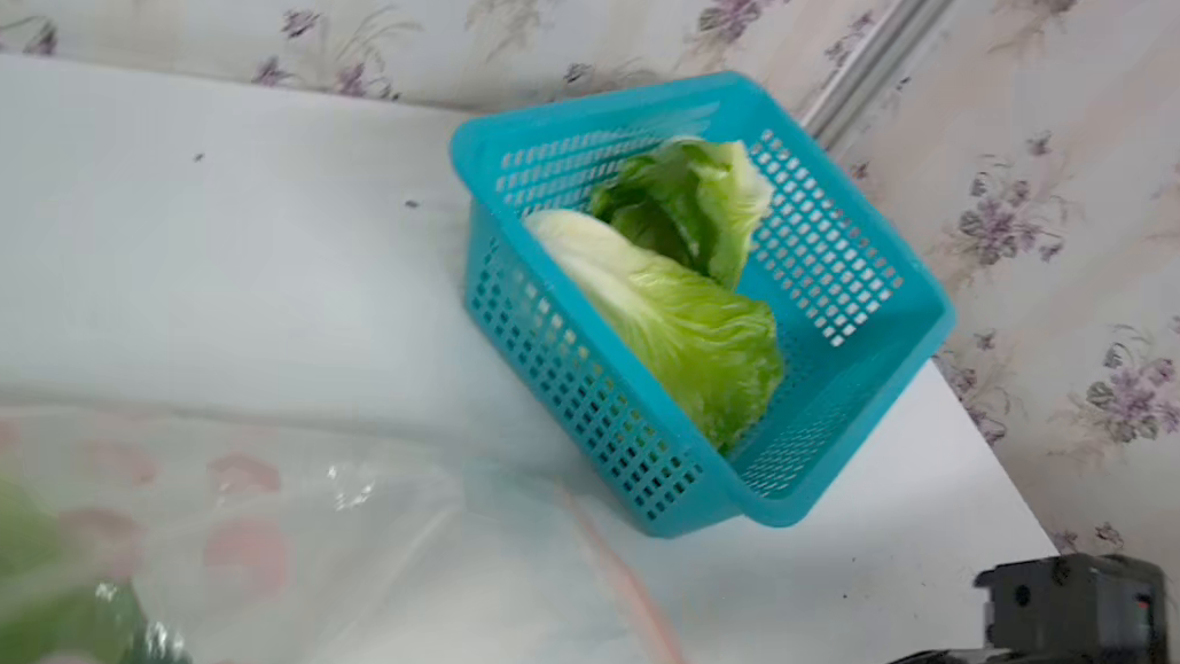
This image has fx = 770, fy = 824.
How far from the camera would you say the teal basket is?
65.0 centimeters.
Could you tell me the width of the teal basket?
About 26.3 centimeters across.
